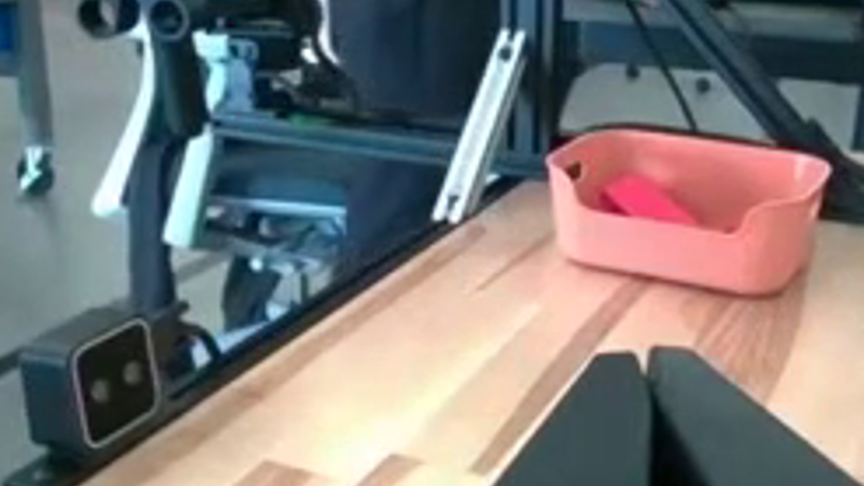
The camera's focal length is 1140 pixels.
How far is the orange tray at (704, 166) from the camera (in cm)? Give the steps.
Actual size ≈ 15.4 cm
Opposite edges: (549, 186), (812, 230)
Size in pixels = sqrt((812 - 549)^2 + (230 - 186)^2) = 267 px
Depth = focal length * actual size / size in pixels = 1140 * 15.4 / 267 = 65.8 cm
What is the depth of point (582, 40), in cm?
94.9
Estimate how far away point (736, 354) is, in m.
0.561
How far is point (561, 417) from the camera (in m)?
0.089
